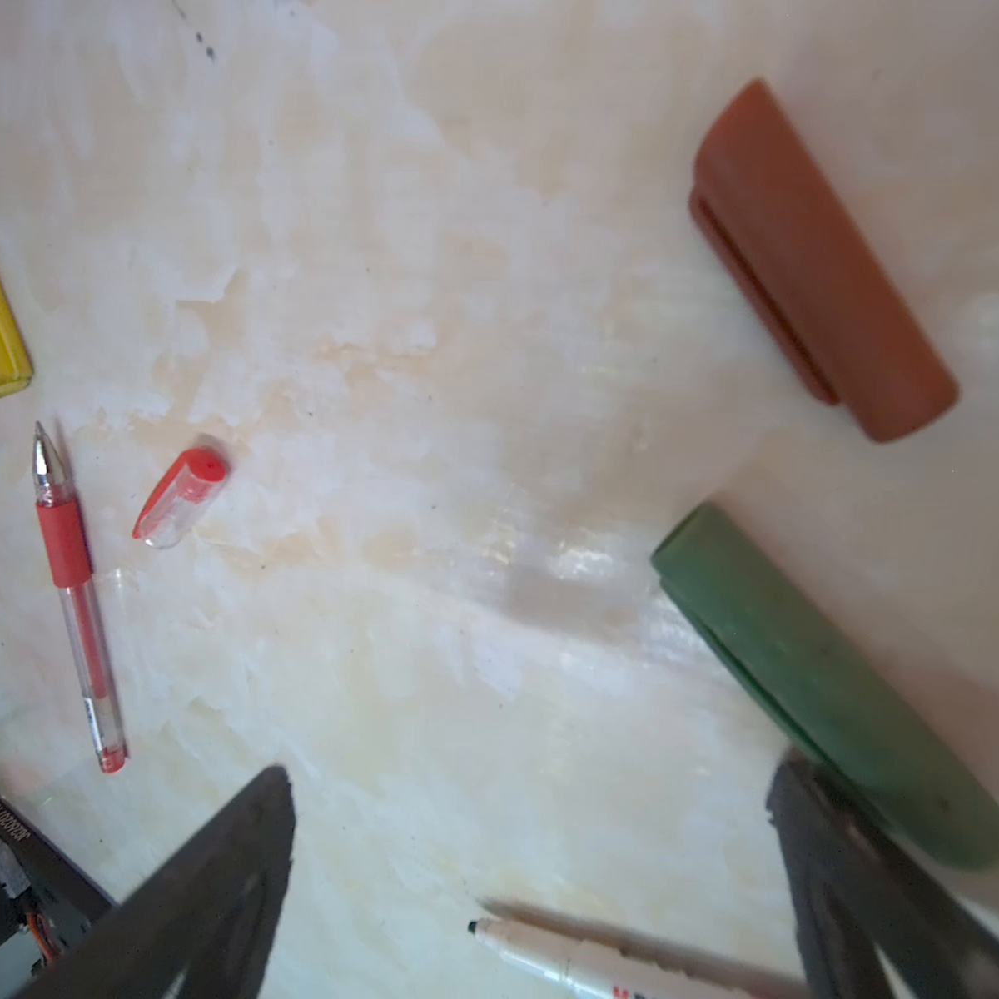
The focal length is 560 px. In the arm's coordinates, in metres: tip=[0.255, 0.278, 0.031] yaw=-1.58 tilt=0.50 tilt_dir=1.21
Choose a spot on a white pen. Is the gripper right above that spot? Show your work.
White pen: pixel (583, 966)
Spot straight below the gripper: (582, 717)
Offset right in the image ≈ 0.005 m
Offset up in the image ≈ -0.057 m
Image right, in the arm's axes = (cos(yaw), sin(yaw)) = (cos(-1.58), sin(-1.58)) = (-0.009, -1.000)
Image up, in the arm's axes = (-sin(yaw), cos(yaw)) = (1.000, -0.009)
Move = offset right × image right + offset up × image up = 0.005 × (-0.009, -1.000) + (-0.057) × (1.000, -0.009) = (-0.057, -0.004) m
Target = tip + move = (0.255, 0.278) + (-0.057, -0.004) = (0.198, 0.274) m
Distance to move = √((-0.057)² + (-0.004)²) = 0.057 m
Lined up (within 0.02 m)? 0.057 ≥ 0.02, so no
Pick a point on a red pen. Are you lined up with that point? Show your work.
Red pen: pixel (56, 490)
Spot straight below the gripper: (582, 717)
Offset right in the image ≈ -0.184 m
Offset up in the image ≈ 0.019 m
Image right, in the arm's axes = (cos(yaw), sin(yaw)) = (cos(-1.58), sin(-1.58)) = (-0.009, -1.000)
Image up, in the arm's axes = (-sin(yaw), cos(yaw)) = (1.000, -0.009)
Move = offset right × image right + offset up × image up = -0.184 × (-0.009, -1.000) + 0.019 × (1.000, -0.009) = (0.021, 0.184) m
Target = tip + move = (0.255, 0.278) + (0.021, 0.184) = (0.276, 0.462) m
Distance to move = √(0.021² + 0.184²) = 0.185 m
Lined up (within 0.02 m)? 0.185 ≥ 0.02, so no
